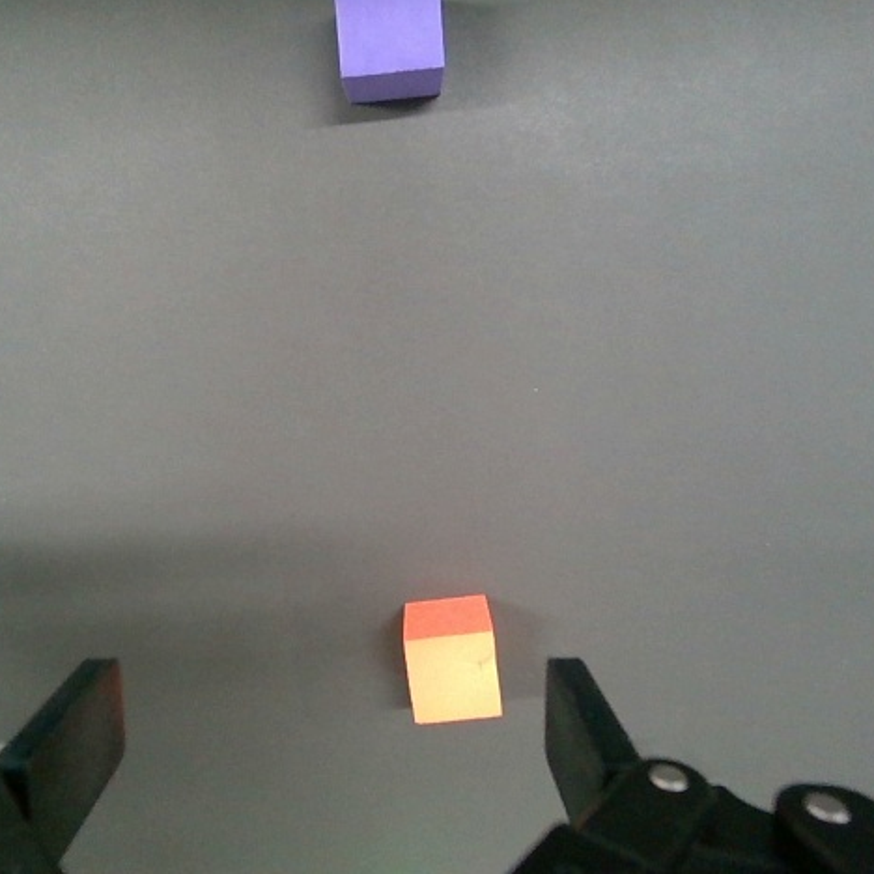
**Question:** If this image loads line by line from the top down, which of the orange block at (x=449, y=660) or the purple block at (x=385, y=34) appears on screen first?
**Answer:** the purple block

**Question:** Taking image rows numbered from the top, is the row of the orange block at (x=449, y=660) minus the row of the purple block at (x=385, y=34) negative or positive?
**Answer:** positive

